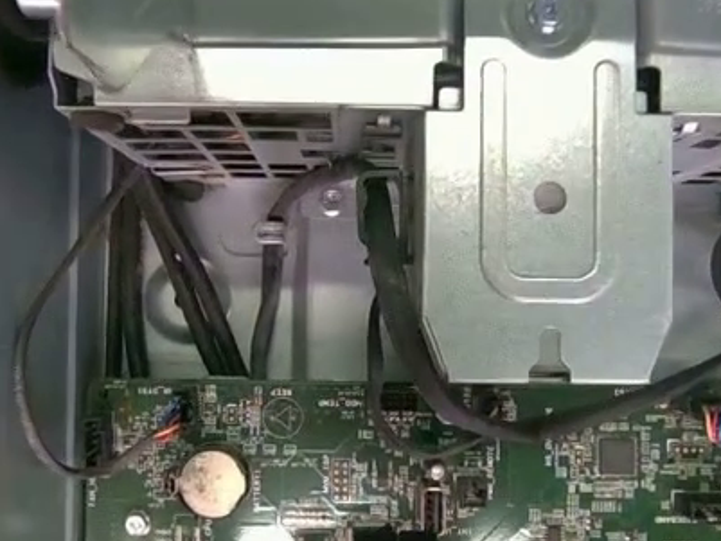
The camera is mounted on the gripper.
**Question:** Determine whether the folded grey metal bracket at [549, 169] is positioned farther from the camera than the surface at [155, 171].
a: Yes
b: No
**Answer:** b

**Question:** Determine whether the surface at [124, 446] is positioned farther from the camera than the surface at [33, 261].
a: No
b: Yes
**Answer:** b

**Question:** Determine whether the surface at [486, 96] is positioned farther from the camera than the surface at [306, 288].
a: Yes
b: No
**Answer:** b

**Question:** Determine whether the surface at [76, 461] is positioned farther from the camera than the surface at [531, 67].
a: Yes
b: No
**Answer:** a

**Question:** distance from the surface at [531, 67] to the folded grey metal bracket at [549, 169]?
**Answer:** 0.021 m

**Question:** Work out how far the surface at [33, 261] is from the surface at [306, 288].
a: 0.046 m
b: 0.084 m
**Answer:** b

